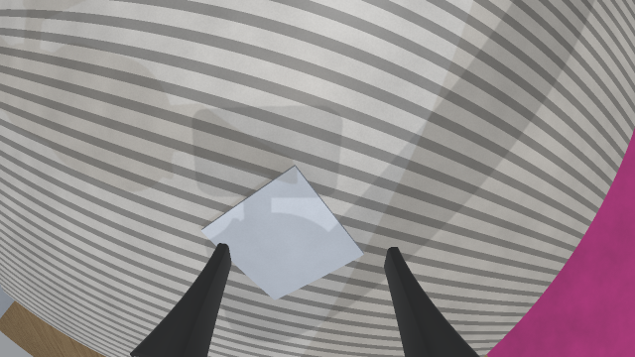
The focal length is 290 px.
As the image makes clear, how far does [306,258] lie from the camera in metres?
0.17

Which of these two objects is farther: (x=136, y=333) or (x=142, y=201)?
(x=136, y=333)

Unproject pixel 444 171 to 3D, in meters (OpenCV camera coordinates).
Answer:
(0.071, -0.004, 0.149)

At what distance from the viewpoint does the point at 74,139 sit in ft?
0.43

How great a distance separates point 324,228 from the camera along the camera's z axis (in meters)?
0.16

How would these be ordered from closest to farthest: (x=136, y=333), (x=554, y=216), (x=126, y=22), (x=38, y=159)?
(x=126, y=22)
(x=38, y=159)
(x=554, y=216)
(x=136, y=333)

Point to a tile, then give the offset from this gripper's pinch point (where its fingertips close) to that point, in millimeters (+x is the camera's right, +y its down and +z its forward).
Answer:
(284, 235), offset (-15, 1, 49)

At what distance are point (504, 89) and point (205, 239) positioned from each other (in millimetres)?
196

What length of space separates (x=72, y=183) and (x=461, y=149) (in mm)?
247

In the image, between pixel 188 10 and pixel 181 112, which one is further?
pixel 181 112

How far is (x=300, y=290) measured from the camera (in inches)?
7.09

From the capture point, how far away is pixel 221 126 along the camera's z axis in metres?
0.14

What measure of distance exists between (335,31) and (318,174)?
72mm

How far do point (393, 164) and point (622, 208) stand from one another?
18.86 inches

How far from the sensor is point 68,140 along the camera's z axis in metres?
0.13

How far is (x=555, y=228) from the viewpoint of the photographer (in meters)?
0.17

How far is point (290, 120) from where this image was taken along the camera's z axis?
0.14 meters

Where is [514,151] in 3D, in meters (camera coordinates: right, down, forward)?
(0.120, -0.017, 0.145)
